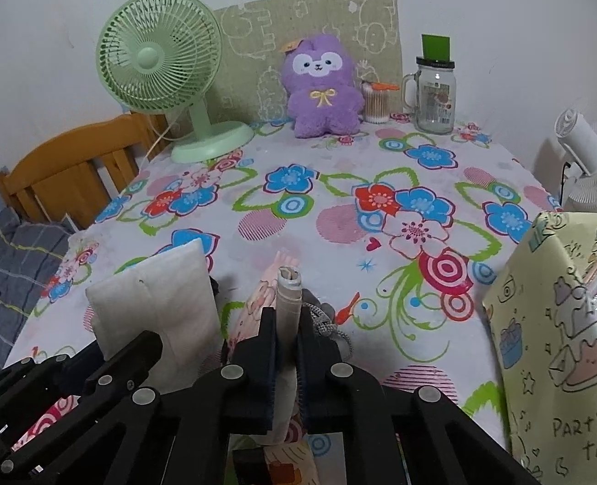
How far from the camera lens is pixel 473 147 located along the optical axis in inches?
15.86

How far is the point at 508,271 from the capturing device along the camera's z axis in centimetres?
14.5

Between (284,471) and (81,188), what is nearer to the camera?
(284,471)

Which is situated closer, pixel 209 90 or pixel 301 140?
pixel 301 140

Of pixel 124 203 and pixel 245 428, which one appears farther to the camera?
pixel 124 203

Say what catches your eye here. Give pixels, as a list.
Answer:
- pale yellow cartoon-printed bag (570, 352)
- cord (325, 320)

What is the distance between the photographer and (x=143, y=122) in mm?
555

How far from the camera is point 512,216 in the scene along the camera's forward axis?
0.854 ft

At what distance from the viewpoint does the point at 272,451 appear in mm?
120

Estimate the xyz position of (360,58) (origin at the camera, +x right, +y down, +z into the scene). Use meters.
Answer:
(0.134, -0.386, 0.492)

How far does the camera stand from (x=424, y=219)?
0.907ft

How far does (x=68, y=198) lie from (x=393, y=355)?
102.8 centimetres

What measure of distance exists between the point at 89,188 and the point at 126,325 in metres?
0.84

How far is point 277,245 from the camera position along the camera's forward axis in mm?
275

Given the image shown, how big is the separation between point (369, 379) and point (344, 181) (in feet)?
0.99

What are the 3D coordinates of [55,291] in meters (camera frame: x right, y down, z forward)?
(-0.314, 0.064, 0.260)

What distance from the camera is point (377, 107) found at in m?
0.49

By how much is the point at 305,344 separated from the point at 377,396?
0.111 ft
